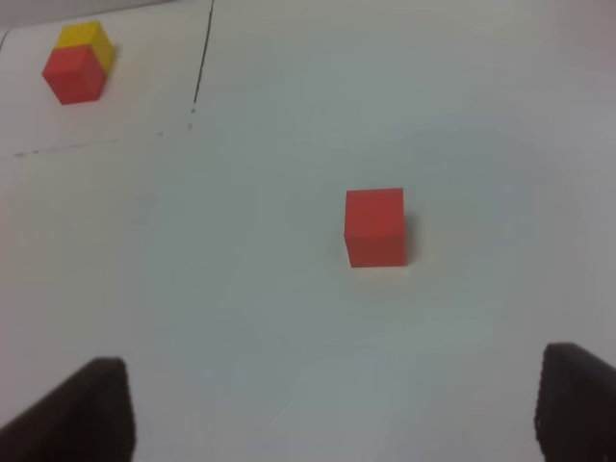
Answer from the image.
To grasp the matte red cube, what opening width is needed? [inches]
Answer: 1.6 inches
